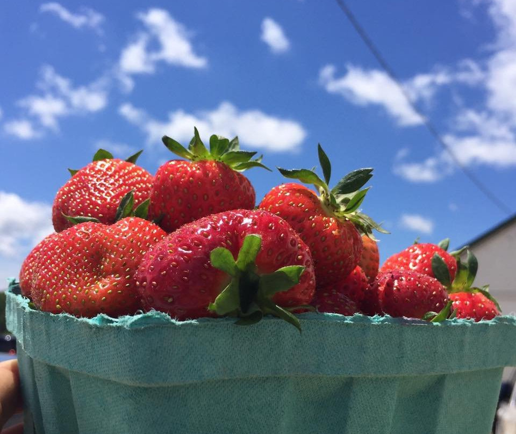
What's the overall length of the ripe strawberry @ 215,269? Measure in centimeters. 4.2
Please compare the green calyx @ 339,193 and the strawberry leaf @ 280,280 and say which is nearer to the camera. strawberry leaf
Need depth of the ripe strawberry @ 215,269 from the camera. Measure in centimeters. 19.7
